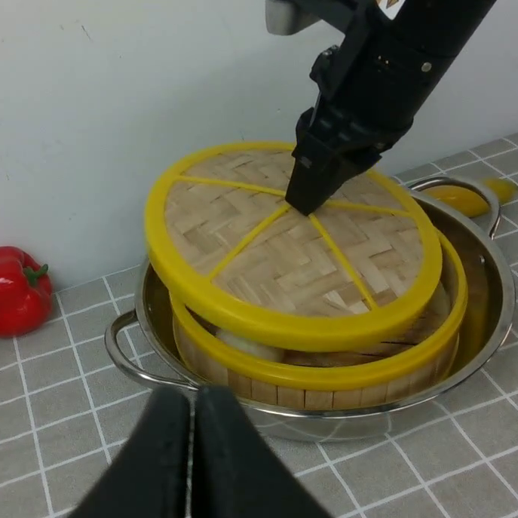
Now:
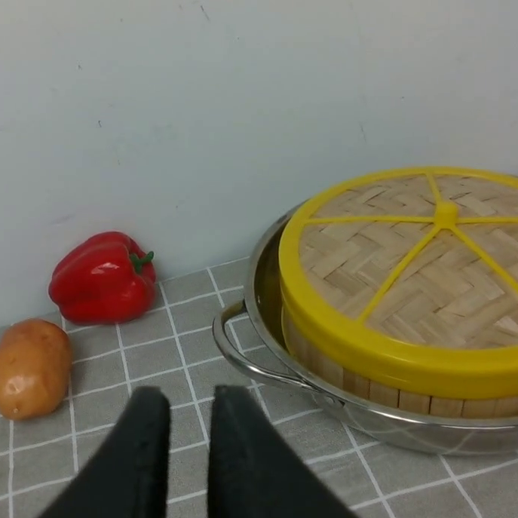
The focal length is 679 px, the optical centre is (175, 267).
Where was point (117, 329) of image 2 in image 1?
[14, 342]
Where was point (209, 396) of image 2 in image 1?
[107, 403]
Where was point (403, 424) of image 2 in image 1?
[282, 418]
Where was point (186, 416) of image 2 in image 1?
[85, 424]
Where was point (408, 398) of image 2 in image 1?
[284, 393]
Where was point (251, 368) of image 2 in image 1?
[141, 375]
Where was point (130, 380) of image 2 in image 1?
[29, 393]
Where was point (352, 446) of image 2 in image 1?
hidden
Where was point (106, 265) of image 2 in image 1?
[0, 281]
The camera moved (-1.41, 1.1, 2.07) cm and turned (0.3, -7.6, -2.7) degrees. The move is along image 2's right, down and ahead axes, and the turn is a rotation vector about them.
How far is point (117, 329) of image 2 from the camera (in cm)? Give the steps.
In image 1: (14, 342)
Lens distortion: small
Without the rotation = (14, 342) rotated by (-0.3, 7.6, 2.7) degrees = (103, 338)
Parallax in x = 103 - 117 = -14 px
Pixels from centre = 103 - 175 = -72 px
Depth = (focal length · move right - pixels from centre · move ahead) / parallax = (679 · (-1.41) - (-72) · 2.07) / (-14) = (-957.39 - (-149.04)) / (-14) = -808.35 / (-14) = 57.7 cm
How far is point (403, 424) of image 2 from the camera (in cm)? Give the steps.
In image 1: (282, 418)
Lens distortion: small
Without the rotation = (282, 418) rotated by (-0.3, 7.6, 2.7) degrees = (369, 433)
Parallax in x = 369 - 403 = -34 px
Pixels from centre = 369 - 175 = 194 px
Depth = (focal length · move right - pixels from centre · move ahead) / parallax = (679 · (-1.41) - 194 · 2.07) / (-34) = (-957.39 - 401.58) / (-34) = -1358.97 / (-34) = 40.0 cm
